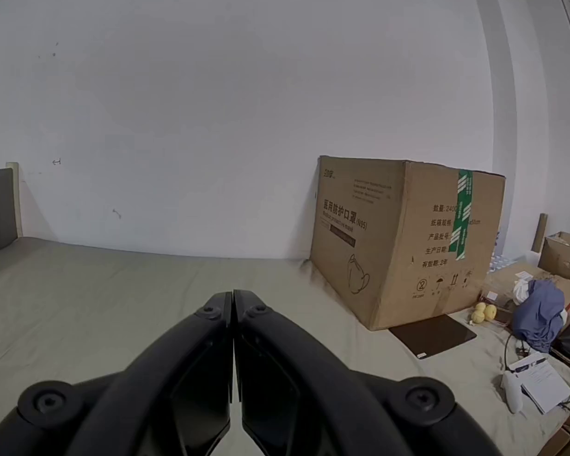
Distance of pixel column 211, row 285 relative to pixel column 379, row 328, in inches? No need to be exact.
23 in.

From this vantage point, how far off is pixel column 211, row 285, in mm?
909 mm.

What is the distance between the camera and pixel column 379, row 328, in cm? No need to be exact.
76 cm.

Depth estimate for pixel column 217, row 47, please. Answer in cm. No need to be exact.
93 cm.

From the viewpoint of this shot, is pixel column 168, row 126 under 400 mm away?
No.

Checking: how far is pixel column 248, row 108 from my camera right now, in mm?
1047 mm.

